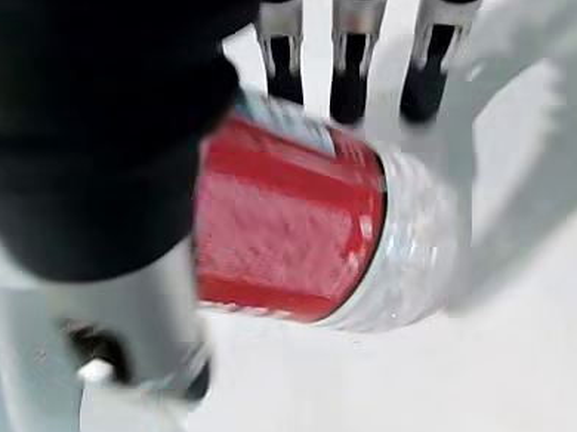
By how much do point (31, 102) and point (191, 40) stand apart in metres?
0.024

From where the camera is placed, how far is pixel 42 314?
3.569 ft

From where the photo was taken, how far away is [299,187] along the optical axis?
0.130 m

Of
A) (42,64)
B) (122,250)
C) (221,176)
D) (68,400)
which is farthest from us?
(68,400)

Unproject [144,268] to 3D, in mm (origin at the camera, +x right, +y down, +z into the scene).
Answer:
(-28, 10, 88)

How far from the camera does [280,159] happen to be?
0.127 meters

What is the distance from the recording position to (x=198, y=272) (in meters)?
0.122

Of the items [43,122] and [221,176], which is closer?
[43,122]

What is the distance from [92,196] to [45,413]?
117.5cm

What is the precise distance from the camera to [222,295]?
136 millimetres

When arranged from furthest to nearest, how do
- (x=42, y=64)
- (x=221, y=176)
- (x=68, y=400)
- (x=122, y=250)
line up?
(x=68, y=400), (x=221, y=176), (x=122, y=250), (x=42, y=64)

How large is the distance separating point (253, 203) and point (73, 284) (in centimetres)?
5.3

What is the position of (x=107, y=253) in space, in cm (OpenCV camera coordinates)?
(-3.2, 0.7, 8.2)

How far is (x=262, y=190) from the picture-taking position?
12.5cm

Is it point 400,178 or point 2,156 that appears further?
point 400,178

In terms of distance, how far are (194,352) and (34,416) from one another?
1.124m

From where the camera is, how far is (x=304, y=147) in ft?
0.435

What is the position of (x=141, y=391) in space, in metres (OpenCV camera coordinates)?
(-0.037, 0.044, 0.116)

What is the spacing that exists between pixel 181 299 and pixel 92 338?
2.1 centimetres

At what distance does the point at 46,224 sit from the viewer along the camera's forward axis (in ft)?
0.241

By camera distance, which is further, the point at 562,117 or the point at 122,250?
the point at 562,117

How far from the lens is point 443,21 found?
141 mm

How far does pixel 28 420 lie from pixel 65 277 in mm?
1151
